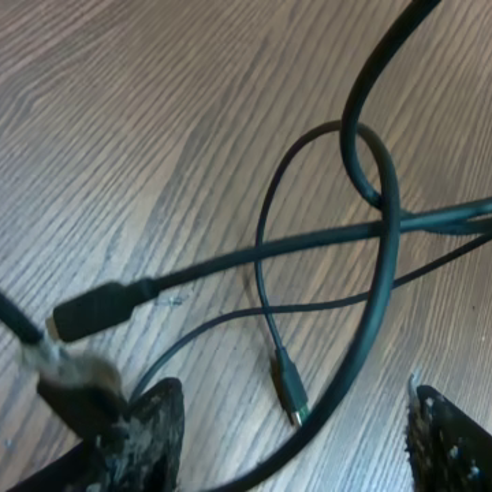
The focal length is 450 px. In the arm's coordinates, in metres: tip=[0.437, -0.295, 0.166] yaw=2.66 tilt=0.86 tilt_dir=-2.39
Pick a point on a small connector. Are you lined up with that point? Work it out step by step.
Small connector: at (284, 375)
Going straight down, the gripper lands at: (189, 403)
Error right in the picture ≈ 0.054 m
Error up in the picture ≈ 0.017 m
Picture right, in the arm's axes = (cos(yaw), sin(yaw)) = (cos(2.66), sin(2.66)) = (-0.886, 0.463)
Picture up, in the arm's axes = (-sin(yaw), cos(yaw)) = (-0.463, -0.886)
Move = error right · picture right + error up · picture up = 0.054 · (-0.886, 0.463) + 0.017 · (-0.463, -0.886) = (-0.056, 0.010) m
Target = tip + move = (0.437, -0.295) + (-0.056, 0.010) = (0.381, -0.285) m
Length of the move = √((-0.056)² + 0.010²) = 0.057 m
Lined up (within 0.02 m)? 0.057 ≥ 0.02, so no
